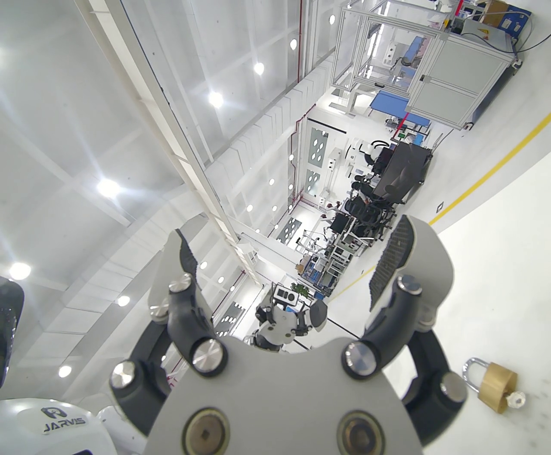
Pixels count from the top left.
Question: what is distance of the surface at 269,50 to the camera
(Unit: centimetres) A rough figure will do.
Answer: 359 cm.

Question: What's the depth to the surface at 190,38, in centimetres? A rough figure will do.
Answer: 249 cm.

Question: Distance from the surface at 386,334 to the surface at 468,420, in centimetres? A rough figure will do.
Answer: 30 cm.

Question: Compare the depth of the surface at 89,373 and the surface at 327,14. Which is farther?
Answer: The surface at 327,14.

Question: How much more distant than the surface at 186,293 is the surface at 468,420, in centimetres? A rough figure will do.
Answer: 13 cm.

